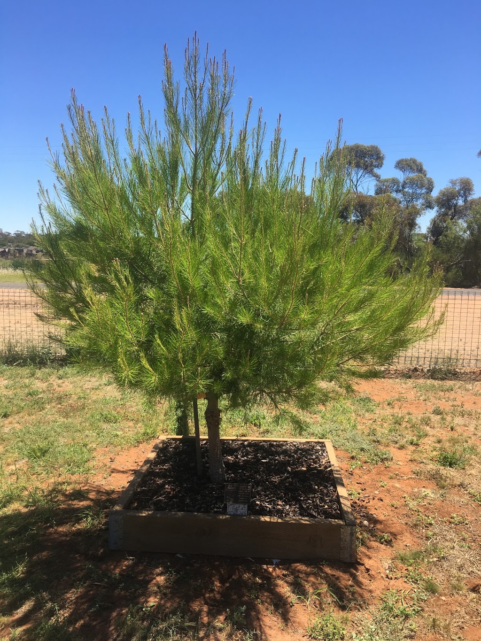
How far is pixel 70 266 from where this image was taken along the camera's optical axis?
291 cm

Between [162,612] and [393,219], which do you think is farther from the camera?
[393,219]

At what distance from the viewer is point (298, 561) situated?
285 cm

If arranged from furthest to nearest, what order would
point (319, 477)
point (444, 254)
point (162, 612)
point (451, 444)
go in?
point (444, 254) > point (451, 444) > point (319, 477) > point (162, 612)

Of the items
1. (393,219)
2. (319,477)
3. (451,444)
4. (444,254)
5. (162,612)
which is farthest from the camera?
(444,254)

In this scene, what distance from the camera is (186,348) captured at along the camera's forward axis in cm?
208

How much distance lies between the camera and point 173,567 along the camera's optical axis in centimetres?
277

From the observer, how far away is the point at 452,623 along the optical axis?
2334 millimetres

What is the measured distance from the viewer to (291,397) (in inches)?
98.7

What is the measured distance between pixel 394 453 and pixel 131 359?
138 inches

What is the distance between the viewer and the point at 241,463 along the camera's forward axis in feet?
12.4

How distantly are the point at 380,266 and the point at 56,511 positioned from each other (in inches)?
126

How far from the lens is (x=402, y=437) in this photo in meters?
4.88

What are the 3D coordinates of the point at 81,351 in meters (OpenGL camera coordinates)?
(-0.91, -0.18, -2.38)

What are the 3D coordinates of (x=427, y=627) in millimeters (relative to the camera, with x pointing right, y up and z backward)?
(1037, -1699, -2301)

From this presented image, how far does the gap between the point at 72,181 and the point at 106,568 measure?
2.59 metres

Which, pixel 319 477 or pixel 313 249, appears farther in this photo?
pixel 319 477

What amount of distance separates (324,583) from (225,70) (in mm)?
3293

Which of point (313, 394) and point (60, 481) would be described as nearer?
point (313, 394)

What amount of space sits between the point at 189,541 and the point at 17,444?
107 inches

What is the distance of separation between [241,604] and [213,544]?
1.58ft

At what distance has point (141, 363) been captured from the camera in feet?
6.98

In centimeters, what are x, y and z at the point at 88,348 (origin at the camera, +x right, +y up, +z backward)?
(-82, -15, -223)
